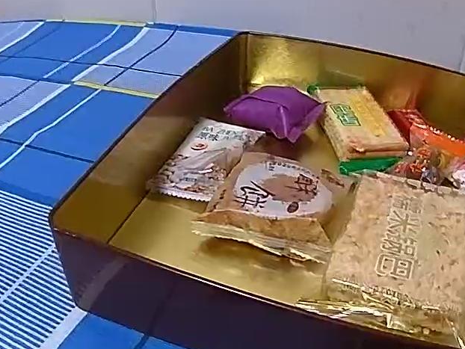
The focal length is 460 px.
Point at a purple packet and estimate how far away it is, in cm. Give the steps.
Pixel: (285, 112)
Edges: (240, 96), (314, 122)
Size in pixels = sqrt((314 - 240)**2 + (122 - 96)**2) = 78 px
Real size ~ 5.8 cm
Distance from the camera = focal length * real size / size in pixels = 460 * 5.8 / 78 = 34.2 cm
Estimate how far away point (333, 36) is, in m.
0.495
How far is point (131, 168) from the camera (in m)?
0.262
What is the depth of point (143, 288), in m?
0.186
